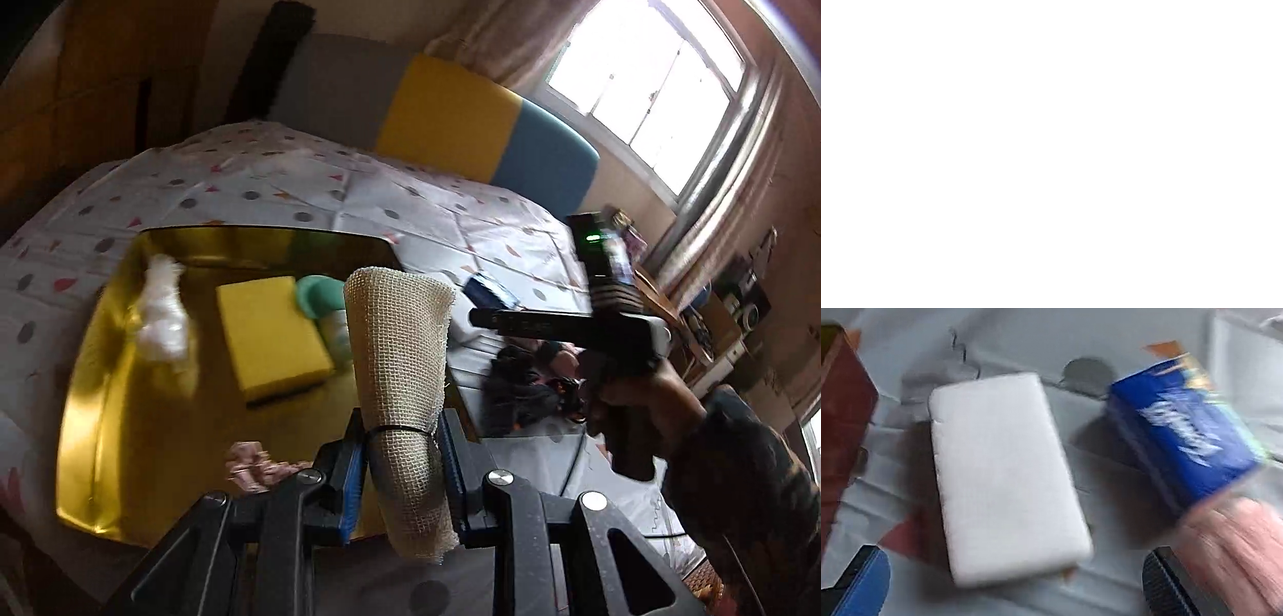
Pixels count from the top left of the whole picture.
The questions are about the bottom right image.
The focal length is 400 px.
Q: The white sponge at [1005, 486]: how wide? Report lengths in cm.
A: My estimate is 5.7 cm.
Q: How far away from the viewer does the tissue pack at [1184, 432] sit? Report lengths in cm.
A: Roughly 16.5 cm from the viewpoint.
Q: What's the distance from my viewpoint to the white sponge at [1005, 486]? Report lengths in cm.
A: Estimated at 16.4 cm.
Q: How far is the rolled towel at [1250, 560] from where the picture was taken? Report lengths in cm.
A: Depth: 12.5 cm.
